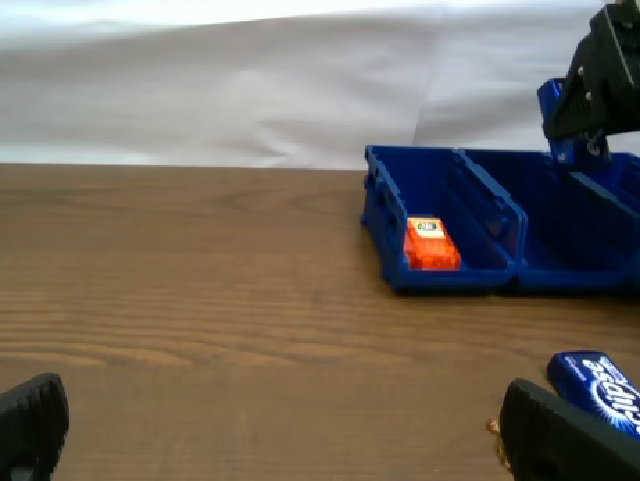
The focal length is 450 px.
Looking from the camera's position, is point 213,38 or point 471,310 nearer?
point 471,310

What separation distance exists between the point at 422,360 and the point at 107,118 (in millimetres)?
482

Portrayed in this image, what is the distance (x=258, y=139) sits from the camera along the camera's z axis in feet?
1.972

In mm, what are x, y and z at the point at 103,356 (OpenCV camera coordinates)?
(-159, 85, 314)

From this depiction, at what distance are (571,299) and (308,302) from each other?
236mm

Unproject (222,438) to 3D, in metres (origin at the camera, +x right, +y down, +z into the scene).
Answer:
(-0.060, 0.122, 0.272)

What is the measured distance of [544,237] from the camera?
499 mm

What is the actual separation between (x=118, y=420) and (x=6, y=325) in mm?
139

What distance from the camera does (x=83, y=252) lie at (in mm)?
419

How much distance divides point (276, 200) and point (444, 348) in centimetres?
27.4

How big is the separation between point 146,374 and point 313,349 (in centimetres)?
12.3

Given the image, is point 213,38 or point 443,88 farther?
point 443,88

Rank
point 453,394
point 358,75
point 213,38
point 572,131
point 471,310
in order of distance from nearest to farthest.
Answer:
point 453,394
point 572,131
point 471,310
point 213,38
point 358,75

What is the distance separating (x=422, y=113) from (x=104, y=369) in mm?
489

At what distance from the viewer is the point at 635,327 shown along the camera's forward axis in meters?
0.401

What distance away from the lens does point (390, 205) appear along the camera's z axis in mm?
411

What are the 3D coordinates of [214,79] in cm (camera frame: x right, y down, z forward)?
(-13.3, -20.1, 55.3)

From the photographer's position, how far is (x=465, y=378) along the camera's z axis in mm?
335

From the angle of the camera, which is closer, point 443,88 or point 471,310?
point 471,310

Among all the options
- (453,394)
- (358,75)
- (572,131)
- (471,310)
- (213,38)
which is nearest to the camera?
(453,394)

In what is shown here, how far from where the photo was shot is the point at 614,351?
1.225 ft

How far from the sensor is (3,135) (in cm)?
55.4

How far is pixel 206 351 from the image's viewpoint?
33.1 centimetres
